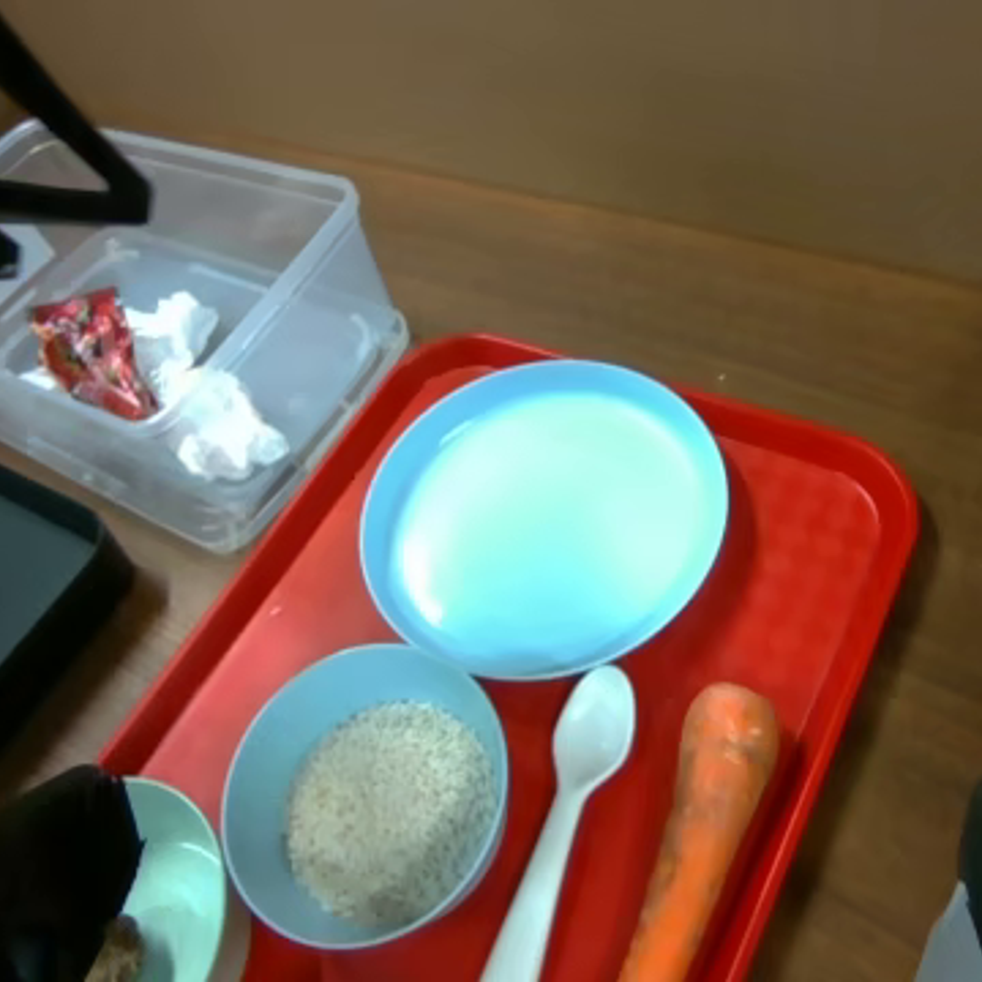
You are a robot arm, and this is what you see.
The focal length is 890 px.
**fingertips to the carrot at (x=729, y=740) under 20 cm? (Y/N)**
N

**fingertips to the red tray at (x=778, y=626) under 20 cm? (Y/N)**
N

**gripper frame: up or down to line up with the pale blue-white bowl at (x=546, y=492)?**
down

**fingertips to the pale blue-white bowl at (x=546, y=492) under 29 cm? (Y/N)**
N

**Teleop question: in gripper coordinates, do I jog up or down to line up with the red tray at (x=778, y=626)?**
down

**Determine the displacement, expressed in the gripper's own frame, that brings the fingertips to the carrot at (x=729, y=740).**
right by 7.0 cm, down by 15.7 cm, forward by 19.7 cm

